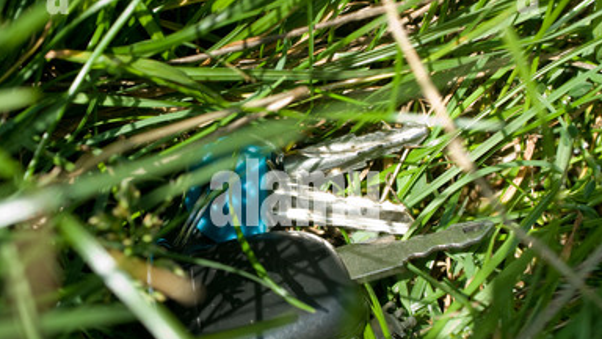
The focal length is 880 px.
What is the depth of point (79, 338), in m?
0.201
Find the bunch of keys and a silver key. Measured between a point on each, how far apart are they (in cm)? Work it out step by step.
Bunch of keys: pixel (300, 262), depth ≈ 21.7 cm
Silver key: pixel (408, 250), depth ≈ 22.6 cm
Offset across the image ≈ 2.8 cm
Depth offset = 22.6 - 21.7 = 0.9 cm
Distance = sqrt(offset across the image^2 + depth offset^2) = sqrt(2.8^2 + 0.9^2) = 2.9 cm
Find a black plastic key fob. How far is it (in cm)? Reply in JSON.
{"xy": [267, 306], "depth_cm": 21.1}
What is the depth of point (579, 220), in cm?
23.1
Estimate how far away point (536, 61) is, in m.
0.238
